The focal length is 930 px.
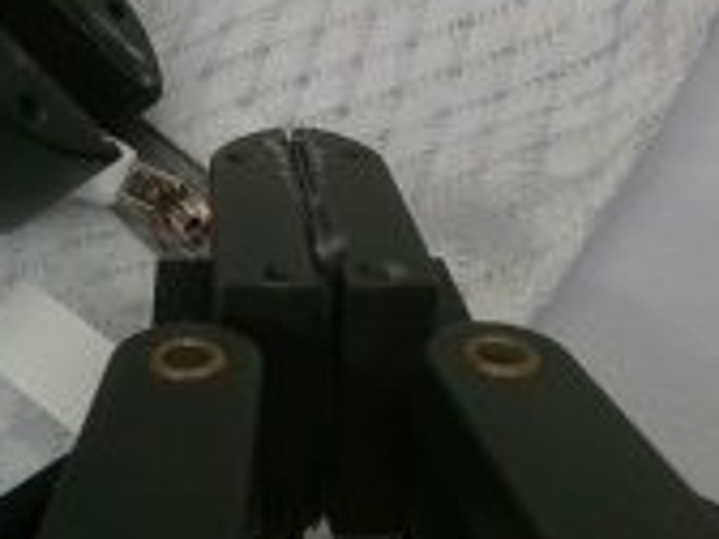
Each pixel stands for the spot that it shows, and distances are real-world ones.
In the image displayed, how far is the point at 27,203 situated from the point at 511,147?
0.060 meters

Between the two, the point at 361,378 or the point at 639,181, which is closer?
the point at 361,378

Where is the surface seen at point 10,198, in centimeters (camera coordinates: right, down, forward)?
(-3.9, -0.8, 10.0)

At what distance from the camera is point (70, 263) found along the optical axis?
118mm

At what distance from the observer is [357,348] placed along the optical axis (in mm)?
75

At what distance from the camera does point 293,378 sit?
3.00 inches

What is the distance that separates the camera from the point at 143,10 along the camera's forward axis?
13.4 centimetres

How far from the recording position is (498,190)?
0.118 meters

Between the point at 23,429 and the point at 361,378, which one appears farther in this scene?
the point at 23,429

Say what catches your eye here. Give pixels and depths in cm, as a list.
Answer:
- zipper [173, 203]: 11.8 cm

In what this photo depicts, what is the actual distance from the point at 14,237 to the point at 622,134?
3.12 inches

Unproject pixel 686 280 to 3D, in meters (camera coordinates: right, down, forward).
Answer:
(0.037, 0.001, 0.113)

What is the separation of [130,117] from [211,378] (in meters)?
0.060

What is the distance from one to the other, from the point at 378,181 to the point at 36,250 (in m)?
0.053

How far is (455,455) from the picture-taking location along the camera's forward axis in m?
0.065

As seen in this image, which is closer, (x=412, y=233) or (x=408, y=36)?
(x=412, y=233)

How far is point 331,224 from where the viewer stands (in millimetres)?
82

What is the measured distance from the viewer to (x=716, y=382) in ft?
0.357
